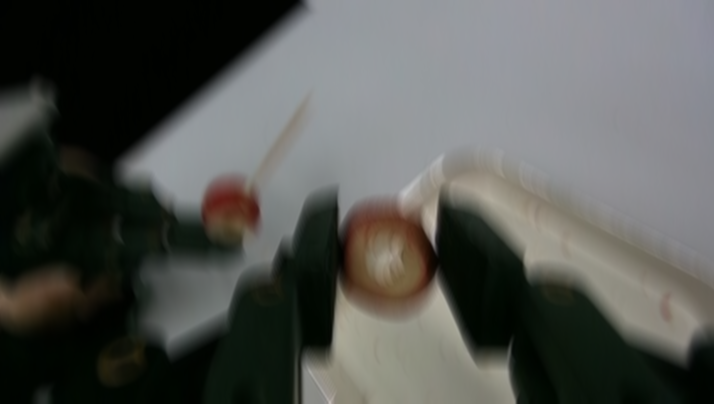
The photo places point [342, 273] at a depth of 8.8cm.
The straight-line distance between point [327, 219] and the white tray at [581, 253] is 14.6cm.
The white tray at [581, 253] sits 17.6cm from the camera.
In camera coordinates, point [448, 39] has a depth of 30.4cm.
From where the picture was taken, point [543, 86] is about 23.9cm away.
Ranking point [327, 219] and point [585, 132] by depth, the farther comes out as point [585, 132].
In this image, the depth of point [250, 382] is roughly 4.7cm.
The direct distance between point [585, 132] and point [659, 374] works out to 19.7cm.
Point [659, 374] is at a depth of 4.7cm.
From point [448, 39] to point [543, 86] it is 9.9cm.
